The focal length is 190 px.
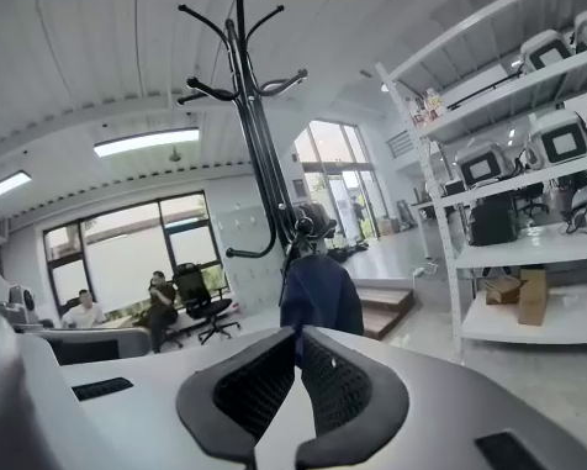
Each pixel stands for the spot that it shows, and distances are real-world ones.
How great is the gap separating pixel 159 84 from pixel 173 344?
3556 mm

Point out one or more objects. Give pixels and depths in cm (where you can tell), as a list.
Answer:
- tall rack (255, 133): 33.7 cm
- cap (321, 291)

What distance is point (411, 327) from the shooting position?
140.8 centimetres

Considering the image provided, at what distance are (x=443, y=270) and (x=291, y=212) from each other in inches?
82.86

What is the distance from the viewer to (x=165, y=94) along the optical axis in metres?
1.495

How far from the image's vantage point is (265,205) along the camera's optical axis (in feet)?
1.153

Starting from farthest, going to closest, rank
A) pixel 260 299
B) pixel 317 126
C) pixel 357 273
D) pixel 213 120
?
pixel 317 126 → pixel 260 299 → pixel 357 273 → pixel 213 120

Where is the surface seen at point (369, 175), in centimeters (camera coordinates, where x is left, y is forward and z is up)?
(-257.9, 594.6, 202.7)

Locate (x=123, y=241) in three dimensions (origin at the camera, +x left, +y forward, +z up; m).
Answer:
(3.274, 2.885, -0.108)

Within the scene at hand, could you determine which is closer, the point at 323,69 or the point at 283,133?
the point at 323,69

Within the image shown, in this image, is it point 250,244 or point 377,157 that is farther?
point 377,157

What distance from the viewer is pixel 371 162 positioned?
5.952m

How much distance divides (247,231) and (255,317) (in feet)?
4.955

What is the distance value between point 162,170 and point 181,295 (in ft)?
7.491

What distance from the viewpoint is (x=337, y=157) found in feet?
18.569

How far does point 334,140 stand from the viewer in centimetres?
575.6

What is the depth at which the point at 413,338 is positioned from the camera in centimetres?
126.1

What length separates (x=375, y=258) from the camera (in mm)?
3294
